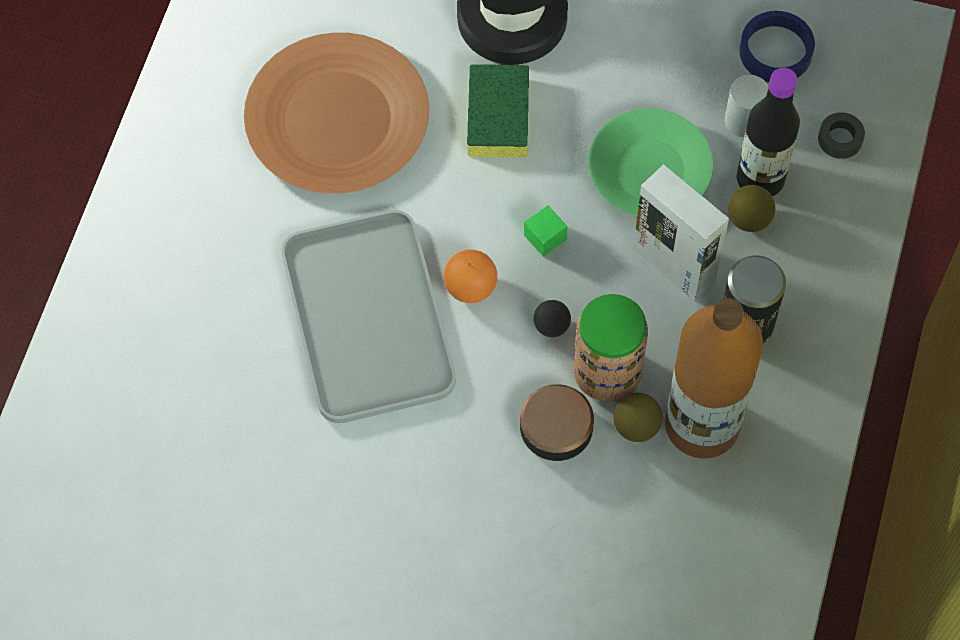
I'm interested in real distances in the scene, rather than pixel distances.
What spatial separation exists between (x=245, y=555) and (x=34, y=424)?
301 millimetres

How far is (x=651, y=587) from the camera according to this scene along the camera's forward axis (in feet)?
7.666

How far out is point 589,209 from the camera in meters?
2.536

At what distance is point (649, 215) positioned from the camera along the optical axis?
94.70 inches

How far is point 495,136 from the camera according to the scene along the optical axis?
254.1 centimetres

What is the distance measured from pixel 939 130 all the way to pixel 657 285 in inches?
51.20

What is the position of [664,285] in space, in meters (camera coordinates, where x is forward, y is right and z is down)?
(2.492, 0.221, -0.041)

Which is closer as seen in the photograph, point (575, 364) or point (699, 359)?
point (699, 359)

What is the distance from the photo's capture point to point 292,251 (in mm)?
2514

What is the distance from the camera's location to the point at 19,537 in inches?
93.30

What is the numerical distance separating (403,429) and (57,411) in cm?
40.7

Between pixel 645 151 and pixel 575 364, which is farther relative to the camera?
pixel 645 151

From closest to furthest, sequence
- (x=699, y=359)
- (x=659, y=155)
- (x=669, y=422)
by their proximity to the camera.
(x=699, y=359) → (x=669, y=422) → (x=659, y=155)

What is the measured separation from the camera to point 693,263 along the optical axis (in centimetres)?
240.7

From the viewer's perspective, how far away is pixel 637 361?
2347 millimetres

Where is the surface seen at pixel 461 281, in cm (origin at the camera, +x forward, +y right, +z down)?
(243.8, -2.2, -4.5)

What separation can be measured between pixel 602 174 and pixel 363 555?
558mm
